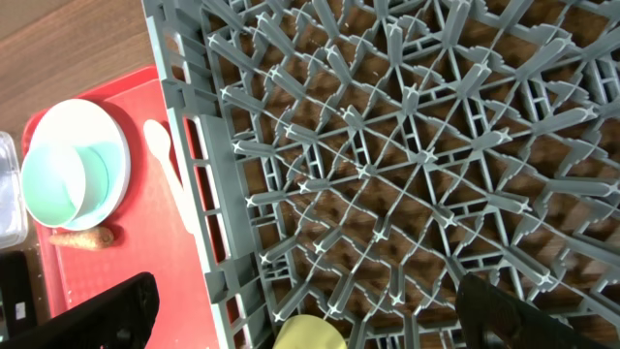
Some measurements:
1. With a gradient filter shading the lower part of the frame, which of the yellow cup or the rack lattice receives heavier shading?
the yellow cup
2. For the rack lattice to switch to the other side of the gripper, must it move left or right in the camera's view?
left
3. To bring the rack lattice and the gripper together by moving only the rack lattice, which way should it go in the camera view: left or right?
left
